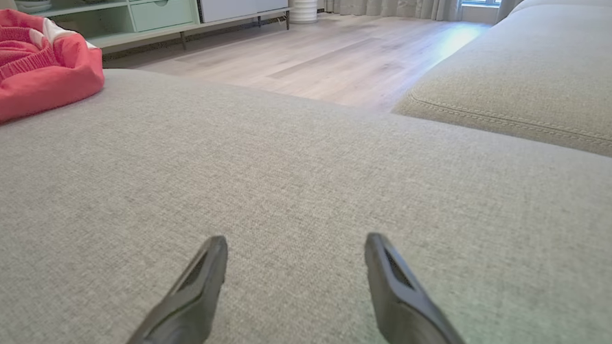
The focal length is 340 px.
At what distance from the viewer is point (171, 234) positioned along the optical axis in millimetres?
135

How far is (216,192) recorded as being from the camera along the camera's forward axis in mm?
161

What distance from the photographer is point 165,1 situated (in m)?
2.042

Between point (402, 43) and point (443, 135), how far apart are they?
2432 mm

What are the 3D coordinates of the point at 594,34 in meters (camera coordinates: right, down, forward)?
(0.500, -0.237, 0.622)

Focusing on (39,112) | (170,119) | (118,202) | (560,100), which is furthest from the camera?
(560,100)

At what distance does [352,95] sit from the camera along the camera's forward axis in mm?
1541

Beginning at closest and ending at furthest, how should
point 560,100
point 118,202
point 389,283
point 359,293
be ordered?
point 389,283
point 359,293
point 118,202
point 560,100

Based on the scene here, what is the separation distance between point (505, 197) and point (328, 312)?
0.352ft

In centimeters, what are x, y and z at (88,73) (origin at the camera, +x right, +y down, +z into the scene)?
(-19.7, -9.0, 30.8)

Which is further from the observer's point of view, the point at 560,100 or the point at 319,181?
the point at 560,100

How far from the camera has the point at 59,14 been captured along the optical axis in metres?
1.651

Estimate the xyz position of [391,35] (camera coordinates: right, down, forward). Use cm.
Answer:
(63.6, -101.9, 272.5)

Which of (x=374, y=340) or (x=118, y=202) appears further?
(x=118, y=202)

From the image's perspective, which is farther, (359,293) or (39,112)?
(39,112)

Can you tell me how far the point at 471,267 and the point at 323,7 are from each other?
422.6 cm

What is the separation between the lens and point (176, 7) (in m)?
2.111

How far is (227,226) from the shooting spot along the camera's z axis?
13.8cm

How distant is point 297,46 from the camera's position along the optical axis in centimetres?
240.8

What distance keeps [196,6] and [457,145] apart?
235.9 centimetres

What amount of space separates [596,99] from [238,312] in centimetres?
45.1

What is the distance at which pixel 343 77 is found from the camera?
69.49 inches

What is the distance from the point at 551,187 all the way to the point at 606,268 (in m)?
0.061
